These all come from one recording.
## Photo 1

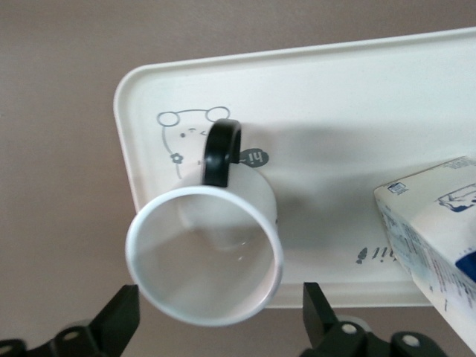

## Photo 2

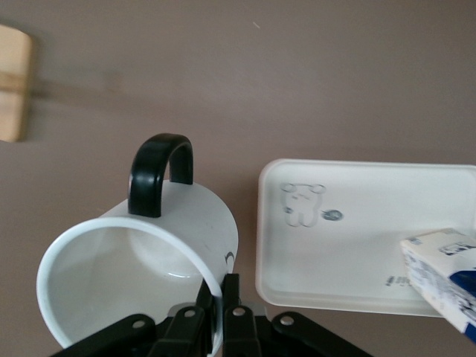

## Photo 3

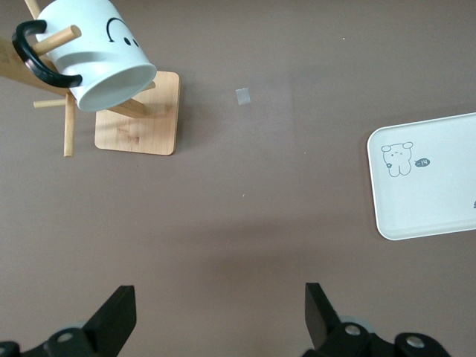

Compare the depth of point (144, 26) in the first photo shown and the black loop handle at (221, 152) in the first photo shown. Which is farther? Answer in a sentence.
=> Of point (144, 26) in the first photo shown and the black loop handle at (221, 152) in the first photo shown, the more remote from the camera is point (144, 26) in the first photo shown.
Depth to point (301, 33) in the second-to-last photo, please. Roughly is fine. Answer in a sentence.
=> From where the picture was taken, point (301, 33) in the second-to-last photo is about 375mm away.
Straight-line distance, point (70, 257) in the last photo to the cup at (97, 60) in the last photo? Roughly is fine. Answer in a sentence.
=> The segment joining point (70, 257) in the last photo and the cup at (97, 60) in the last photo has a length of 481mm.
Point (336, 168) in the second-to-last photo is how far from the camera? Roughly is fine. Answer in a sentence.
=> The image puts point (336, 168) in the second-to-last photo at a depth of 397mm.
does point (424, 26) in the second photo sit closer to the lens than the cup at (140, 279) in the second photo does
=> no
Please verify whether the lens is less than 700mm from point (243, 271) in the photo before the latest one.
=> yes
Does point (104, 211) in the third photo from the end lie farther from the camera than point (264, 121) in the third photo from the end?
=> yes
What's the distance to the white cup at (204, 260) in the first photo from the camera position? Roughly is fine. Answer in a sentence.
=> The depth of the white cup at (204, 260) in the first photo is 239mm.
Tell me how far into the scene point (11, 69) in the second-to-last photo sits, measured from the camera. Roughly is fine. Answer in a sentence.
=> From where the picture was taken, point (11, 69) in the second-to-last photo is about 412mm away.
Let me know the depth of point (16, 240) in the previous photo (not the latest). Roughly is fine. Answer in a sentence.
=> From the lens, point (16, 240) in the previous photo (not the latest) is about 465mm away.
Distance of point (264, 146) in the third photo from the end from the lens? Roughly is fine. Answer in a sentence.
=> The range from the camera to point (264, 146) in the third photo from the end is 234mm.
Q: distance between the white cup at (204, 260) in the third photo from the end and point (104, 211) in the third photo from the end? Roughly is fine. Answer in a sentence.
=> From the white cup at (204, 260) in the third photo from the end to point (104, 211) in the third photo from the end it is 109mm.
